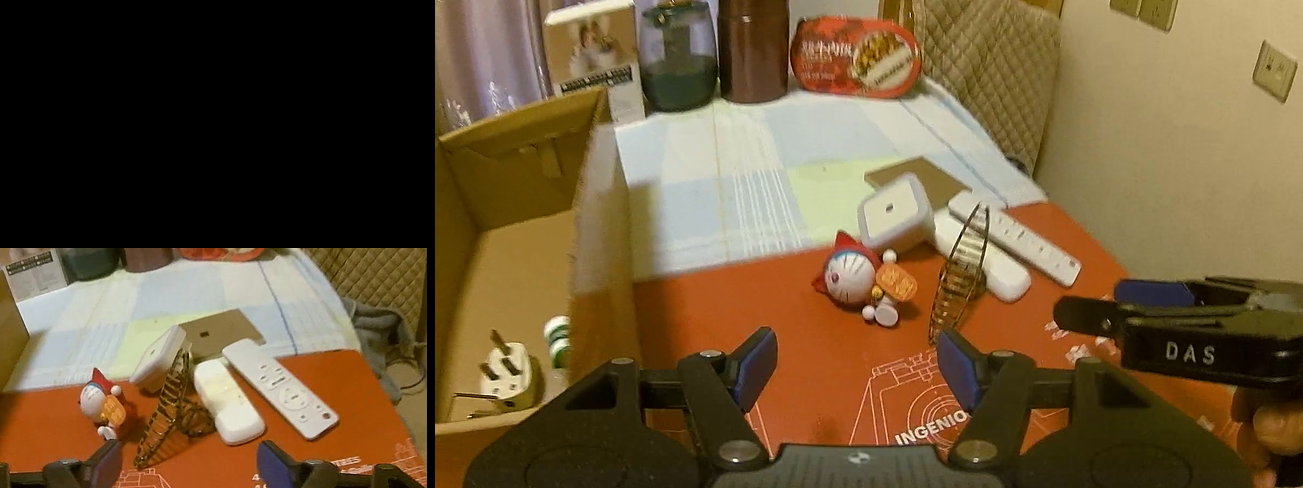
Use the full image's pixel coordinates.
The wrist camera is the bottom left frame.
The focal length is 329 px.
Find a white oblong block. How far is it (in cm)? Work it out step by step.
Pixel: (226, 404)
Edge pixels: (209, 413), (242, 391)
Apparent size = √((242 - 209)² + (413 - 391)²) = 40 px
True size ≈ 3.7 cm
Distance from the camera = focal length × true size / apparent size = 329 × 3.7 / 40 = 30.4 cm
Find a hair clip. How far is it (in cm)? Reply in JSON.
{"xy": [167, 409], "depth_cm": 27.8}
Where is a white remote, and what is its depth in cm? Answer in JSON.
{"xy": [281, 387], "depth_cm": 30.3}
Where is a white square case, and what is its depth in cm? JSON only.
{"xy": [159, 365], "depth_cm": 31.4}
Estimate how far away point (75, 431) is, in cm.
32.3
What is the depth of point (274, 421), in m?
0.289
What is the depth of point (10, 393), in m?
0.393
